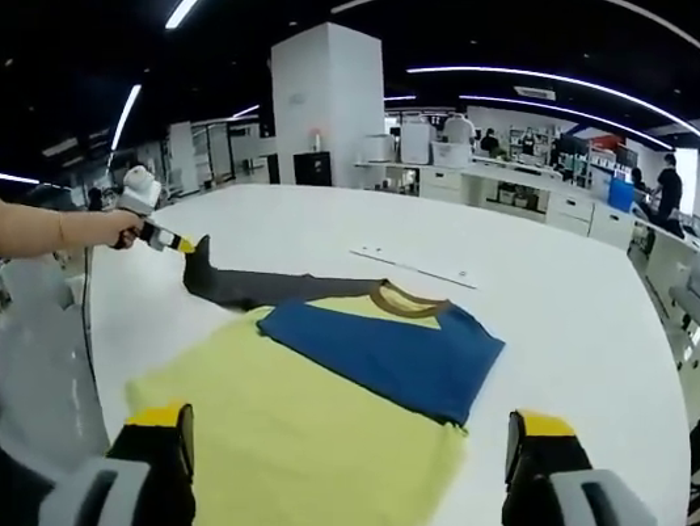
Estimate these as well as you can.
Looking at this photo, what's the depth of the spot at pixel (367, 100)?
About 2.85 m.

depth of the spot at pixel (397, 159)
About 2.57 m.

does the spot at pixel (222, 470) exceed 0.1 m in distance from the camera
Yes or no?
Yes.

Compute the depth of the spot at pixel (329, 66) in camera coordinates.
About 2.34 m.

the depth at the spot at pixel (129, 318)?
About 0.41 m.

Distance between the spot at pixel (330, 70) and the spot at pixel (397, 159) please
About 1.20 m.

At what distance from the camera does the spot at pixel (330, 70) appear?
About 2.36 m.

Let me check the distance from the spot at pixel (129, 318) to the spot at pixel (161, 302).
About 0.08 m.

